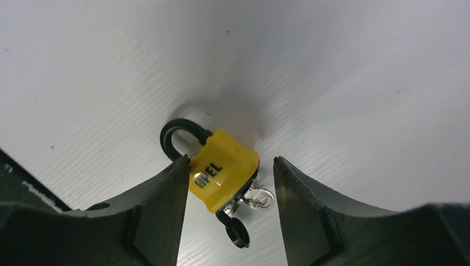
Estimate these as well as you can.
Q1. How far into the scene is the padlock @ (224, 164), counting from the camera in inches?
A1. It's about 5.7 inches away.

